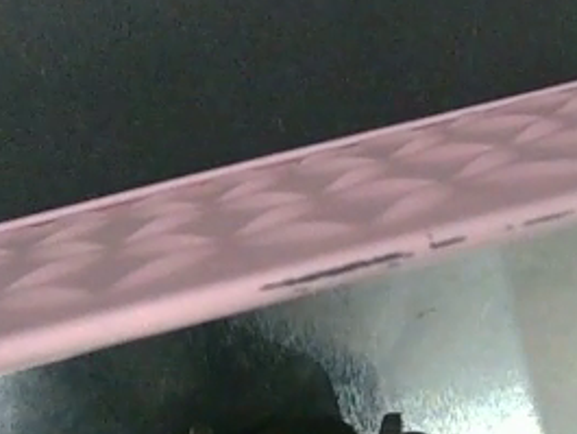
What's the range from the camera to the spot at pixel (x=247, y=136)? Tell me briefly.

9.9 cm.

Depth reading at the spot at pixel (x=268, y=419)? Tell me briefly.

Looks like 10.3 cm.

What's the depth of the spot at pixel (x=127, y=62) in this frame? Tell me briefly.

Approximately 9.6 cm.

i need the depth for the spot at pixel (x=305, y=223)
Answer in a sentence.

I'd say 6.2 cm.

